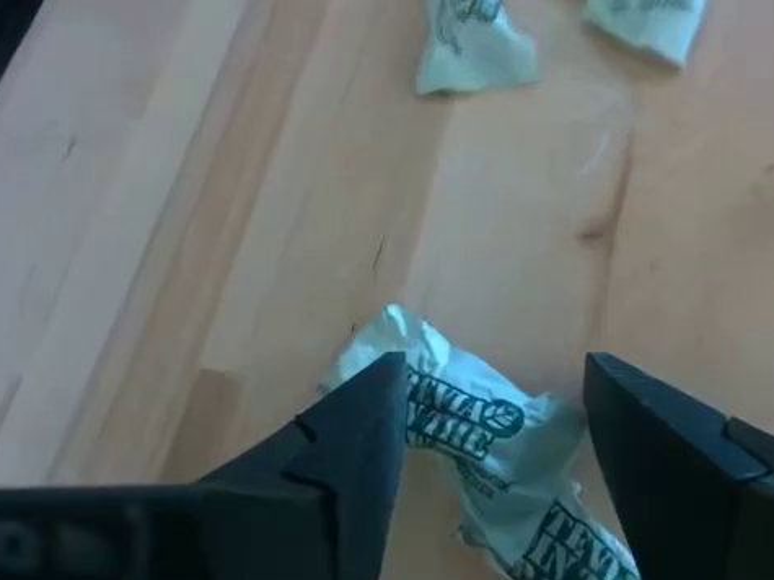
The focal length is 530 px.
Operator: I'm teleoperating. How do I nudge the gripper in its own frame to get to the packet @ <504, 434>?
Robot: 0.001 m to the left / 0.008 m down / 0.007 m back
